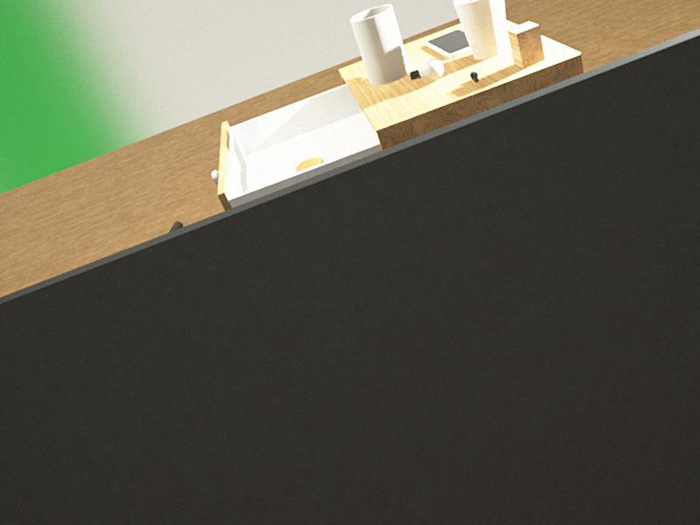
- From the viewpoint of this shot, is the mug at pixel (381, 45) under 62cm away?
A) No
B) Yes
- A
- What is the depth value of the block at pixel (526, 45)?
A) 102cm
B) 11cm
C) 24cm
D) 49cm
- A
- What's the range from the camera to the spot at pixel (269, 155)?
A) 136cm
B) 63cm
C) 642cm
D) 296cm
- A
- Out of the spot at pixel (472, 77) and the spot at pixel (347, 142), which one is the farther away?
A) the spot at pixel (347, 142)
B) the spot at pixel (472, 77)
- A
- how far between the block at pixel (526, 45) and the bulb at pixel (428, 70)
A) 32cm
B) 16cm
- B
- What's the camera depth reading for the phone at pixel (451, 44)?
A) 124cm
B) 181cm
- A
